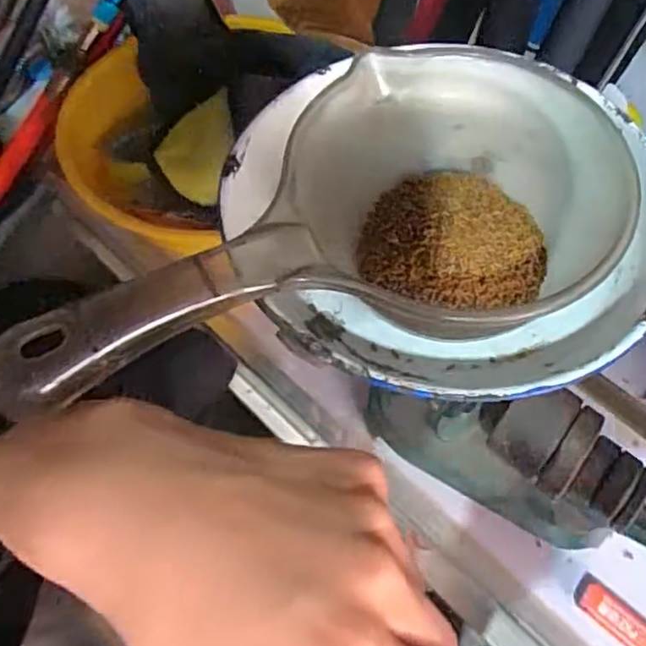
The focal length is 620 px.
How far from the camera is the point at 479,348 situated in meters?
0.34

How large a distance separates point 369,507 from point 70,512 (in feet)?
0.32

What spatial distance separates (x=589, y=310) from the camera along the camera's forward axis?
34.6 cm

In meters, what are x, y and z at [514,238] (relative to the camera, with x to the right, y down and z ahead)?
(0.113, -0.050, 0.341)

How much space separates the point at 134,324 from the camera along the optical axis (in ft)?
0.83

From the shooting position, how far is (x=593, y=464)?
16.28 inches

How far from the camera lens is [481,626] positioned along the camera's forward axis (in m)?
0.80

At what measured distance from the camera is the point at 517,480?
47.3cm

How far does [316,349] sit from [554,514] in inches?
10.70

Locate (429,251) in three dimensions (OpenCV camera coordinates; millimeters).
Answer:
(61, -40, 331)

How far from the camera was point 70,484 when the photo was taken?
0.784 feet

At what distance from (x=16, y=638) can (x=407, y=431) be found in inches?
12.97

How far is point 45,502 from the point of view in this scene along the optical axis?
24.2cm

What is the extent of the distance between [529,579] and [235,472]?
35.5 cm

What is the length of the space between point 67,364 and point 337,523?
11.2 centimetres

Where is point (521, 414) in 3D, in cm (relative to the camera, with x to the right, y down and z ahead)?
(14.3, 6.2, 43.1)

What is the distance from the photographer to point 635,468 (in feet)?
1.36
